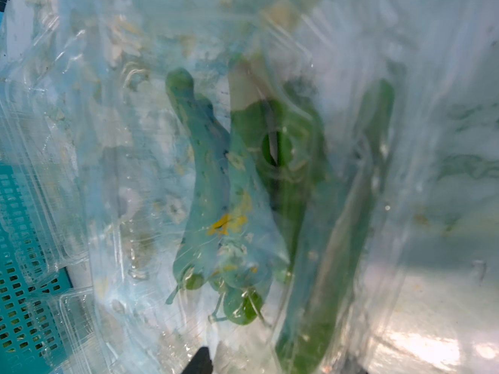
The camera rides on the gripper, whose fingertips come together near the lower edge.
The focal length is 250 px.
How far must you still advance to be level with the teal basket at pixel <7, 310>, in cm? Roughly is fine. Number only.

19

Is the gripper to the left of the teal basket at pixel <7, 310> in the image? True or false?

false

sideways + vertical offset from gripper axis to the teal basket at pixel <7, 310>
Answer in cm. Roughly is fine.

35 to the left, 17 down

